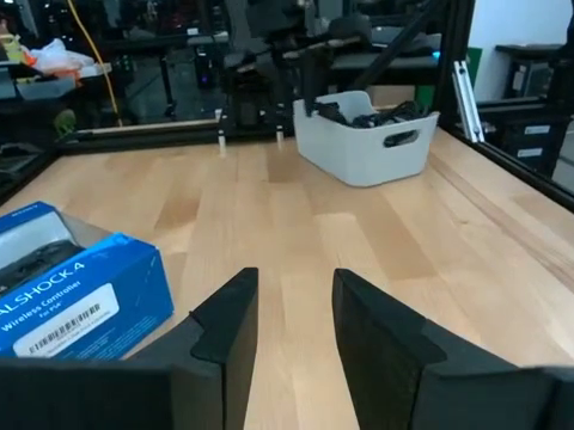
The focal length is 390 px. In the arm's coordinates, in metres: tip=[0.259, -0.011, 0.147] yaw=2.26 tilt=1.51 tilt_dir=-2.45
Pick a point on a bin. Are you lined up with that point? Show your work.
Bin: at (367, 141)
Going straight down, the gripper lands: below the picture
Offset right in the picture ≈ 0.117 m
Offset up in the picture ≈ 0.382 m
Picture right, in the arm's axes = (cos(yaw), sin(yaw)) = (cos(2.26), sin(2.26)) = (-0.636, 0.772)
Picture up, in the arm's axes = (-sin(yaw), cos(yaw)) = (-0.772, -0.636)
Move = offset right × picture right + offset up × picture up = 0.117 × (-0.636, 0.772) + 0.382 × (-0.772, -0.636) = (-0.369, -0.153) m
New position = tip + move = (0.259, -0.011) + (-0.369, -0.153) = (-0.110, -0.164) m
Distance to move = √((-0.369)² + (-0.153)²) = 0.399 m
Lined up (within 0.02 m)? 0.399 ≥ 0.02, so no
